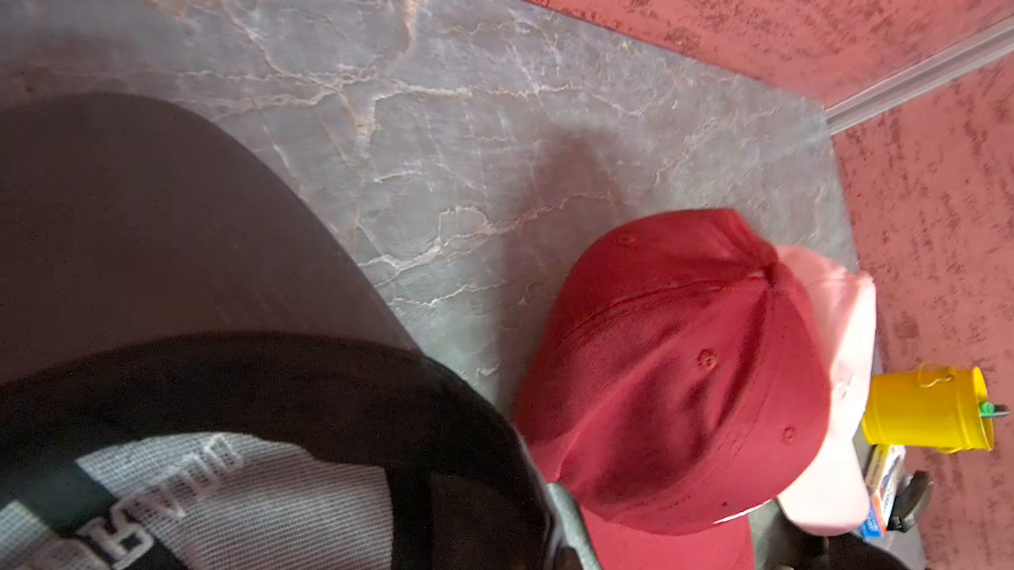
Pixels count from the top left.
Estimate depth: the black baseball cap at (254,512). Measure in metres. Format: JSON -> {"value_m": 0.139}
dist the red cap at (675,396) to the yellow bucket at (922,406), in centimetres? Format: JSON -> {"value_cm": 53.5}
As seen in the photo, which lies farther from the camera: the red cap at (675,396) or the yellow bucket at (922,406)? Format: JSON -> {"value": "yellow bucket"}
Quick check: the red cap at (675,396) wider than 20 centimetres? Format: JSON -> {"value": false}
